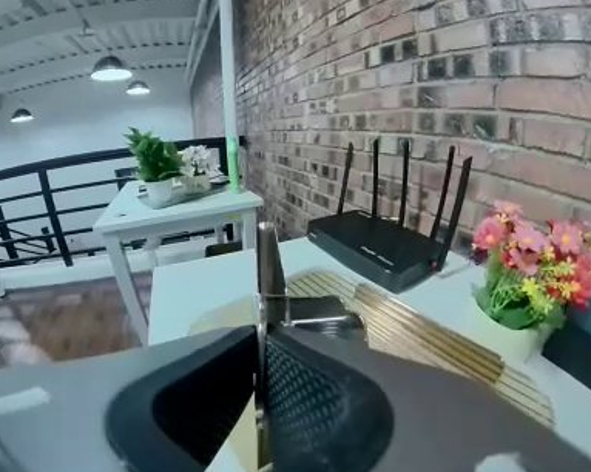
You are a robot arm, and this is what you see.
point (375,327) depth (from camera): 6.5 in.
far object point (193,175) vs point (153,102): Point (153,102).
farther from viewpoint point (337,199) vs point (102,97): Point (102,97).
